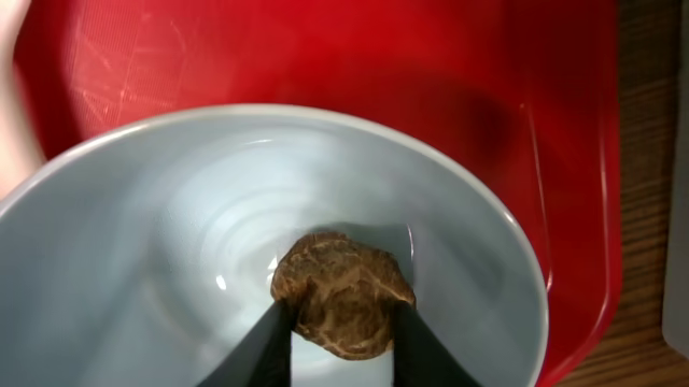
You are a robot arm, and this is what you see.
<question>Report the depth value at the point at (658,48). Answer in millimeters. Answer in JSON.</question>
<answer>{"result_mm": 103}</answer>
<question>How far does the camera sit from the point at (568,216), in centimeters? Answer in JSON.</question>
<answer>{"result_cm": 11.2}</answer>
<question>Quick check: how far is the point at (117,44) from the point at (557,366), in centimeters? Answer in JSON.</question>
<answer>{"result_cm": 17.7}</answer>
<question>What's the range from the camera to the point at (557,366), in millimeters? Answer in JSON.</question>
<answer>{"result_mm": 131}</answer>
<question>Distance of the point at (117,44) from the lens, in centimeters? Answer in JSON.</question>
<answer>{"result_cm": 8.7}</answer>
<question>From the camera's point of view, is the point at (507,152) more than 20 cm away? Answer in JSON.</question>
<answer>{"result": false}</answer>
